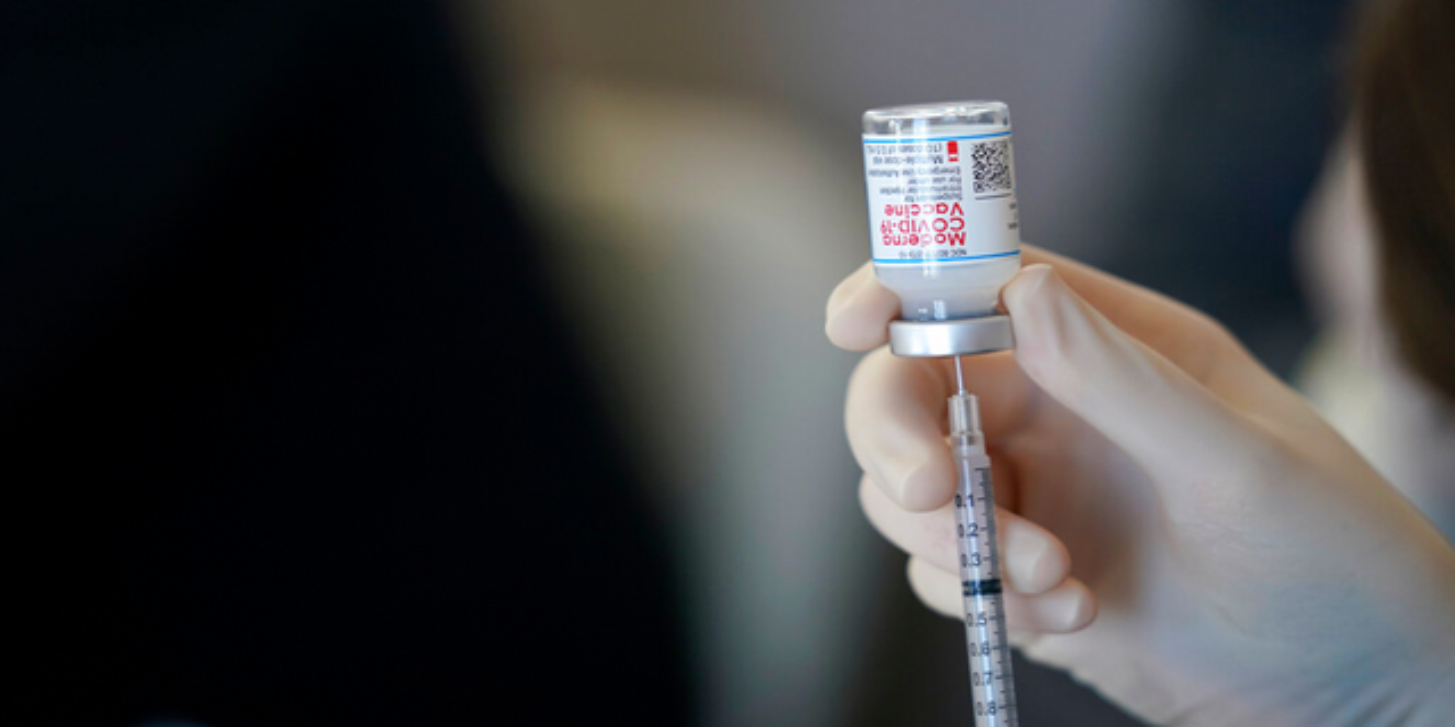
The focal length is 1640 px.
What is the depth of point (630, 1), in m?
0.377
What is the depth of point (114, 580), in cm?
35.6
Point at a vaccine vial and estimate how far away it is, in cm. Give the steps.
Pixel: (942, 205)
Opposite edges: (933, 105), (953, 319)
Size in the image = √((953 − 933)² + (319 − 105)²) = 215 px
Physical size ≈ 3.4 cm
Depth = focal length × physical size / size in the image = 1640 × 3.4 / 215 = 25.9 cm
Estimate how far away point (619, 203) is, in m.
0.384
